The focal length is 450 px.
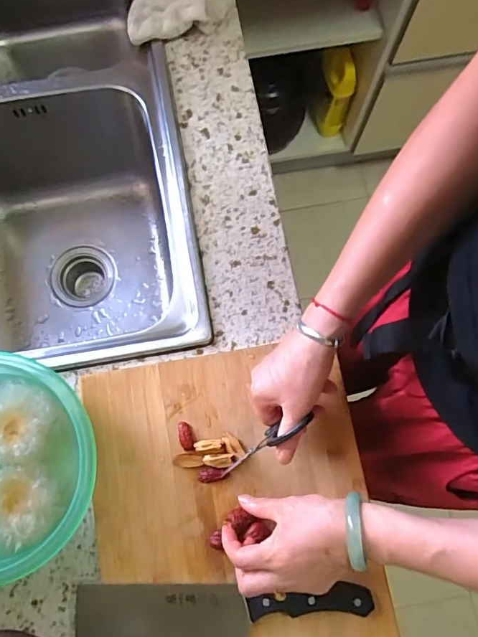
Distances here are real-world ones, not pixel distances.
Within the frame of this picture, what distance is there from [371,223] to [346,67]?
96.7 centimetres

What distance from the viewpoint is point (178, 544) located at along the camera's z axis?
44.0 cm

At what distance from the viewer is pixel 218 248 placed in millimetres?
578

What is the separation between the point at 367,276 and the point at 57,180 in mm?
610

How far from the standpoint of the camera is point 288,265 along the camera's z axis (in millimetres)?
573

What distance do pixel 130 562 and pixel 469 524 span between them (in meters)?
0.320

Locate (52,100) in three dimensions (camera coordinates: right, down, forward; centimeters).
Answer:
(-26.1, -29.1, 65.9)

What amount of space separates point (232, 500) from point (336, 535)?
0.424ft

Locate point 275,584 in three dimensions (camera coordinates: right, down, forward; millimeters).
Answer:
(32, 242, 374)

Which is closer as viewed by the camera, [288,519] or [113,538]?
[288,519]

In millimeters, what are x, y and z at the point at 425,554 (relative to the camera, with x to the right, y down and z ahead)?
(147, 191, 341)

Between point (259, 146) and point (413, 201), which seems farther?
point (259, 146)

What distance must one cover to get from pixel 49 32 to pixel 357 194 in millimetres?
959

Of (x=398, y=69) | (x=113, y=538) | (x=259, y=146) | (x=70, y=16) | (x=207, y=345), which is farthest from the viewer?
(x=398, y=69)

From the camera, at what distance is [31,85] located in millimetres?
645

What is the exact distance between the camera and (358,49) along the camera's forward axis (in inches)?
44.96

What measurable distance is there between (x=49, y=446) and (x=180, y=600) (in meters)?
0.211

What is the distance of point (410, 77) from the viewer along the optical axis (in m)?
1.190

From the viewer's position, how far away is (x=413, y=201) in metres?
0.365

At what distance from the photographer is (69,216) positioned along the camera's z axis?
0.816m

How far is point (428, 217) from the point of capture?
1.215ft

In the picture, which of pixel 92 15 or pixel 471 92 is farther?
pixel 92 15

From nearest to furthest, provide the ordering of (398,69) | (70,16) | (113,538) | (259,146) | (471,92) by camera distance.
1. (471,92)
2. (113,538)
3. (259,146)
4. (70,16)
5. (398,69)
